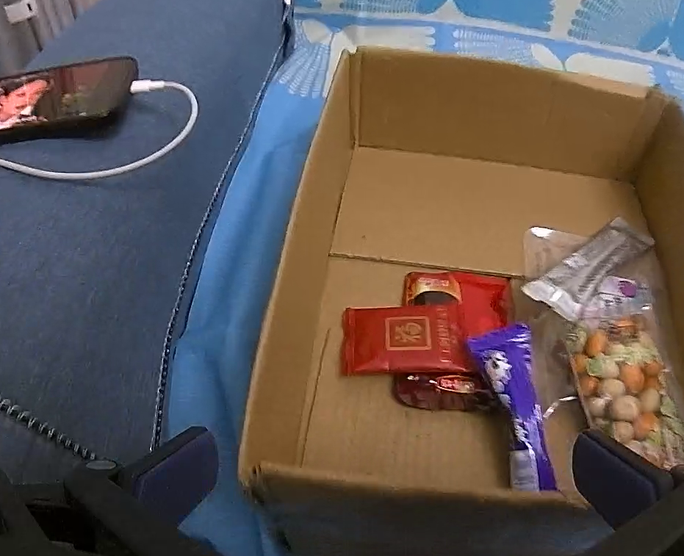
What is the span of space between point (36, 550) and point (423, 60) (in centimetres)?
41.6

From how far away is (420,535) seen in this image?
0.768 feet

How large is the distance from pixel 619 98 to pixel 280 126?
0.334 meters

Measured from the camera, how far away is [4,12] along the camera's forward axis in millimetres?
616

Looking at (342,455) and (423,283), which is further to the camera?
(423,283)

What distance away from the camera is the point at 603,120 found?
410 mm

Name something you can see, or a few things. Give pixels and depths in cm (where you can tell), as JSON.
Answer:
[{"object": "phone", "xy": [36, 103], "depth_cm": 31.1}, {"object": "white cable", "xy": [152, 158]}, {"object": "dark blue cushion", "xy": [45, 264], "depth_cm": 26.5}, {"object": "open cardboard box", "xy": [304, 280]}]

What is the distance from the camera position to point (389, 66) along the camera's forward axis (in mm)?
413

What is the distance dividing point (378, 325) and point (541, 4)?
509 millimetres

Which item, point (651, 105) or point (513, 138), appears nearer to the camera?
point (651, 105)

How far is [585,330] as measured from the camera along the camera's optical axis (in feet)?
1.046

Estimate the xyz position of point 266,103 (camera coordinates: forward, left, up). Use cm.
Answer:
(57.6, 8.5, 19.1)

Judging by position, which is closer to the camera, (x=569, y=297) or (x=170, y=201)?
(x=569, y=297)

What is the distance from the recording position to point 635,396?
293 millimetres

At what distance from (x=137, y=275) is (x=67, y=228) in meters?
0.057

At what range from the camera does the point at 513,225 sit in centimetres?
42.2

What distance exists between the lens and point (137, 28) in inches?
16.18

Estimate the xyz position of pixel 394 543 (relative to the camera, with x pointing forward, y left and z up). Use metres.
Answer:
(0.250, -0.024, -0.132)
